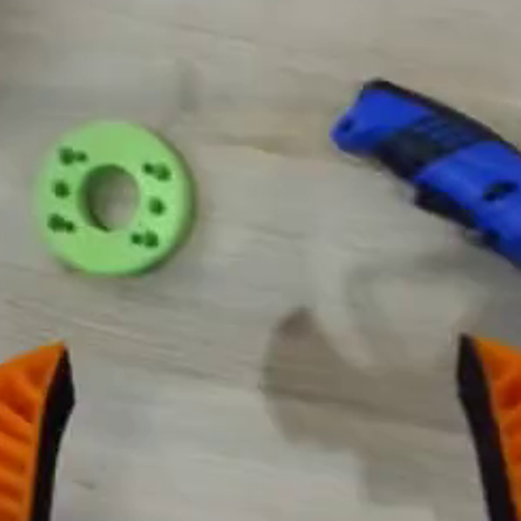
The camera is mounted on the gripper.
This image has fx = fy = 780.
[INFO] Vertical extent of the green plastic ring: 2cm
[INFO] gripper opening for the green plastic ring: 9cm
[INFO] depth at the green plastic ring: 44cm
